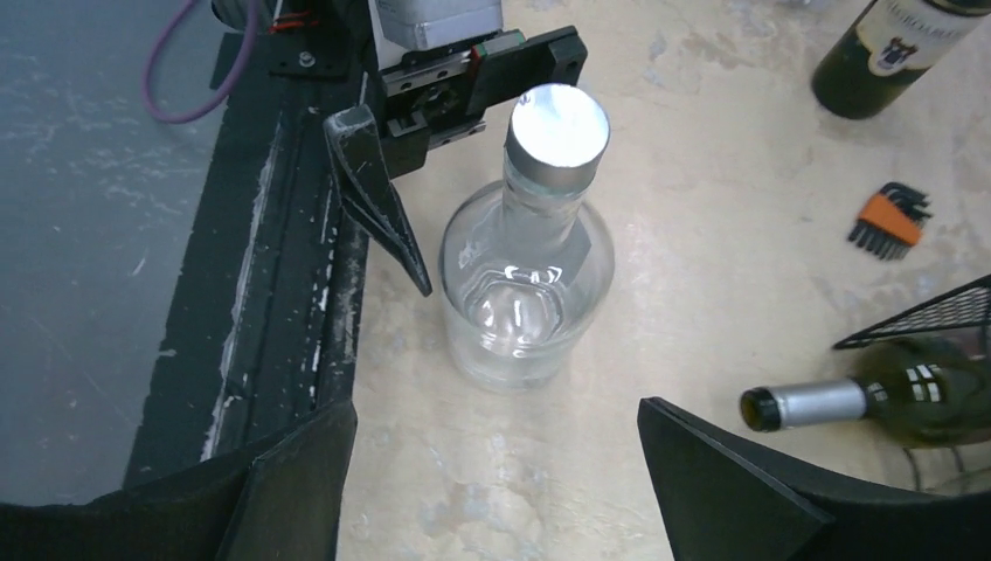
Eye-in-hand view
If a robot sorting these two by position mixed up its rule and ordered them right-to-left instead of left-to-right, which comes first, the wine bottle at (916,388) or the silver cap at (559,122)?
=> the wine bottle
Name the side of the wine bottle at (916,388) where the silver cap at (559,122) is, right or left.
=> left
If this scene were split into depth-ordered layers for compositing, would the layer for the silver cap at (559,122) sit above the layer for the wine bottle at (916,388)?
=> yes
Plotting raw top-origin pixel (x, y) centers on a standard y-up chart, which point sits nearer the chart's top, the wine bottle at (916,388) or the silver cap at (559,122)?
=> the wine bottle
